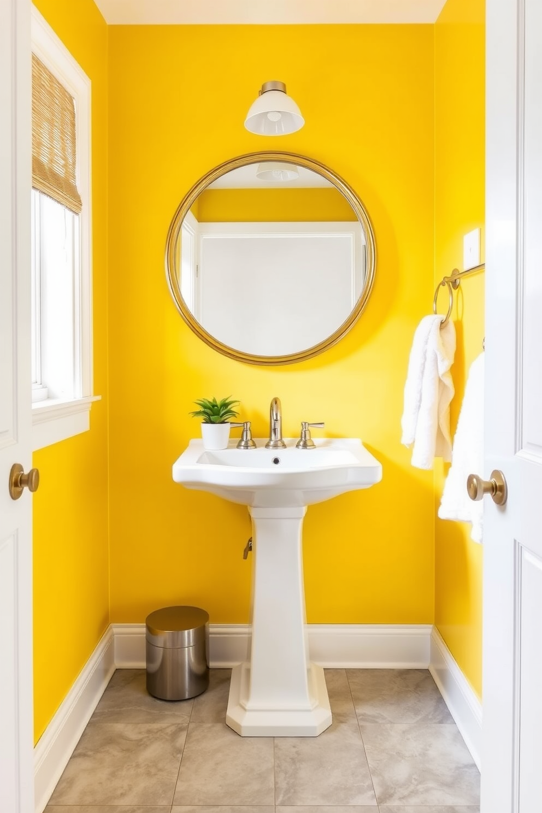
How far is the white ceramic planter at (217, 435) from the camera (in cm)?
217.4
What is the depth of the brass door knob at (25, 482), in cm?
106.6
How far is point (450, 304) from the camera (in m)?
2.035
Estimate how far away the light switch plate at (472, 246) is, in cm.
186.1
